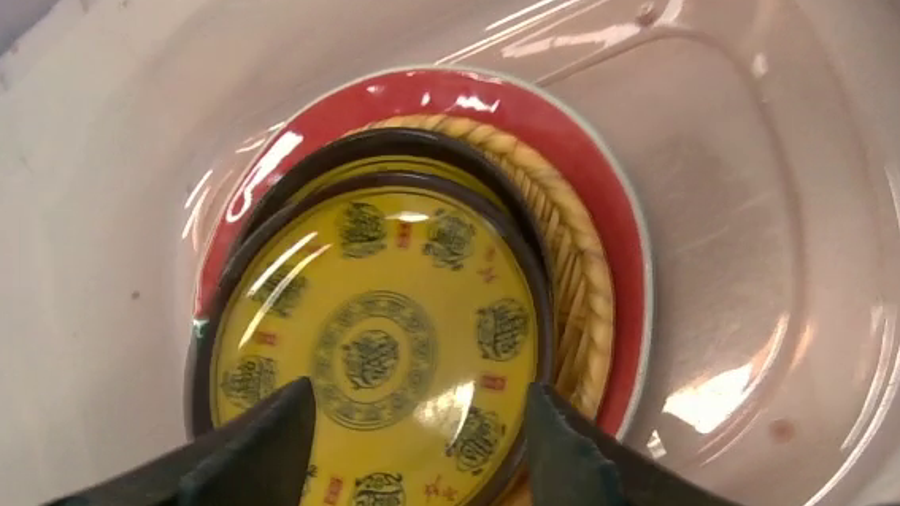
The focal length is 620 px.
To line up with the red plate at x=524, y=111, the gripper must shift right.
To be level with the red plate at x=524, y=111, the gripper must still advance 13.8 cm.
